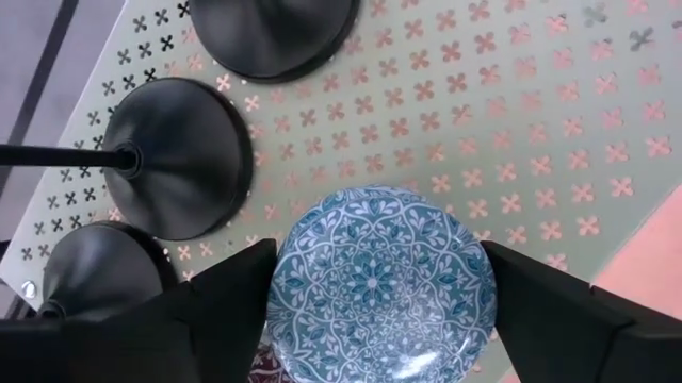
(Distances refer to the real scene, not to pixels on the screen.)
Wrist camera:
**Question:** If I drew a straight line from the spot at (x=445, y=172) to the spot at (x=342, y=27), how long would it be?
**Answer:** 64 millimetres

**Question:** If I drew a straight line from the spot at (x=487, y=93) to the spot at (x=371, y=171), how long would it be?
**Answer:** 49 millimetres

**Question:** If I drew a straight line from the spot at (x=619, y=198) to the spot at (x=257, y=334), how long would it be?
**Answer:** 121 millimetres

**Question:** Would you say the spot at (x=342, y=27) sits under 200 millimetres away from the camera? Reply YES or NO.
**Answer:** YES

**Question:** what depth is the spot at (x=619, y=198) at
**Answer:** 112 millimetres

